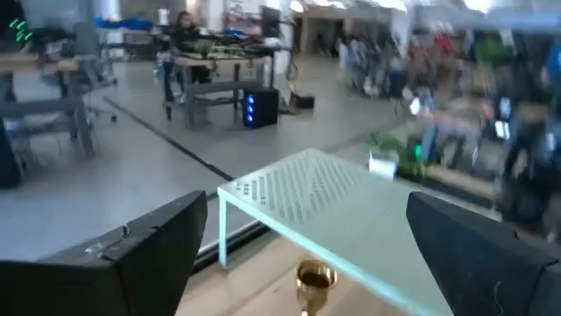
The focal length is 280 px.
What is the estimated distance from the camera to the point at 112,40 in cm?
397.6

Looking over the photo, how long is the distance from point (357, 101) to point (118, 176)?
14.166ft

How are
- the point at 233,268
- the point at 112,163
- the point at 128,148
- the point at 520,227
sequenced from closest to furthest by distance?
the point at 233,268 < the point at 520,227 < the point at 112,163 < the point at 128,148

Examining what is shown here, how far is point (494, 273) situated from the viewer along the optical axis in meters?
0.068

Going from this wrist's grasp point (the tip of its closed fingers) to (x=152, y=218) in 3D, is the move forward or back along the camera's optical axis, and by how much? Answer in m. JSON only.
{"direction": "back", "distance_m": 0.030}

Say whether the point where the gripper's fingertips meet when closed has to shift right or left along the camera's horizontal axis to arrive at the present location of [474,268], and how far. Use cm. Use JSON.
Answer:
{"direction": "right", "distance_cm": 4.1}

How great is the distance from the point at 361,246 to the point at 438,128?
1660 millimetres

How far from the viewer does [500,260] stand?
0.067m

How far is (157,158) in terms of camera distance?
2731mm

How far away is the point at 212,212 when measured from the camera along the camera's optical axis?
1.959 m

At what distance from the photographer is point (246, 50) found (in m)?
3.657

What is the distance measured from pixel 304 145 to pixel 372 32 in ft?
9.350

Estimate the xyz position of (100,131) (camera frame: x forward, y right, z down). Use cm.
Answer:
(327.0, -211.1, -34.1)

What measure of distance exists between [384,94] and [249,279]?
5234mm

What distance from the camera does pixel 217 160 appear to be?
279.8 centimetres

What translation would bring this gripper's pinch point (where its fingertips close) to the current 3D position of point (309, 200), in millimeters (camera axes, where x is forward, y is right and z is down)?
(288, 28, 37)

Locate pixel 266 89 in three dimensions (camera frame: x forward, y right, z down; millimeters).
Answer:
(3714, -202, -922)

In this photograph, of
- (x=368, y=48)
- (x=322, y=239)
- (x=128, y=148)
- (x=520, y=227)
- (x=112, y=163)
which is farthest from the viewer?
(x=368, y=48)

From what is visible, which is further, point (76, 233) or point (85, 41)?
point (85, 41)

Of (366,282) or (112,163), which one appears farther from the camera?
(112,163)

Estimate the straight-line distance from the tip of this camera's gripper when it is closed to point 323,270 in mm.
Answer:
158

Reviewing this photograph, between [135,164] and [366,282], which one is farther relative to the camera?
[135,164]

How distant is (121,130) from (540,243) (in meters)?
3.825

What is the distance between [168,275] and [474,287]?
0.083 meters

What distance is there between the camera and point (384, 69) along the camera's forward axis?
16.254ft

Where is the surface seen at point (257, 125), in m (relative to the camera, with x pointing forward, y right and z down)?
(3.829, -0.337, -0.466)

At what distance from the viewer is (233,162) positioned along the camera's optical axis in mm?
2769
